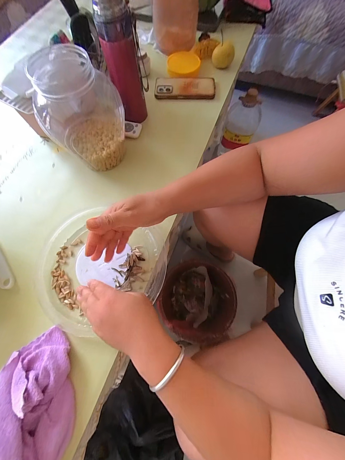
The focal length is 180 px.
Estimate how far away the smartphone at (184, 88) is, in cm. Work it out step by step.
Edges: (154, 88), (215, 88)
Actual span parallel to the image plane ≈ 16.7 cm
Span in pixels = 215 - 154 = 61 px
Distance = focal length · actual span / span in pixels = 180 · 16.7 / 61 = 49.3 cm
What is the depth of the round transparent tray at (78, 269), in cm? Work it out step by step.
Edges: (37, 270), (166, 270)
Actual span parallel to the image plane ≈ 24.2 cm
Span in pixels = 166 - 37 = 129 px
Distance = focal length · actual span / span in pixels = 180 · 24.2 / 129 = 33.8 cm
